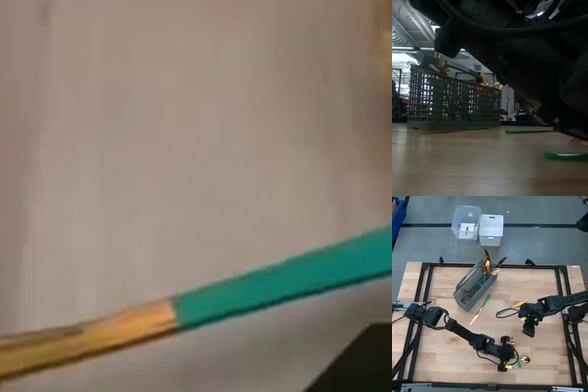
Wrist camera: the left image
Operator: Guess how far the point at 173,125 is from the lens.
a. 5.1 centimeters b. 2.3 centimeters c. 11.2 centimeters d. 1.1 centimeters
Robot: c. 11.2 centimeters
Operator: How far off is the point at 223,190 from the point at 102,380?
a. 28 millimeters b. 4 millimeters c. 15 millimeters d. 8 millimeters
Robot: a. 28 millimeters
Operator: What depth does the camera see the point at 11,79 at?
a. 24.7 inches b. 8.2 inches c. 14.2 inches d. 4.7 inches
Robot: d. 4.7 inches
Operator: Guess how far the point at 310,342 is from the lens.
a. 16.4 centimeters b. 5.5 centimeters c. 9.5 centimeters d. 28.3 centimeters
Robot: c. 9.5 centimeters
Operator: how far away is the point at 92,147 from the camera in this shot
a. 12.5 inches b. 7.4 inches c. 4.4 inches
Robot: c. 4.4 inches
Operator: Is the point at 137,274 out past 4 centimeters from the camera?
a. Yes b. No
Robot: a. Yes
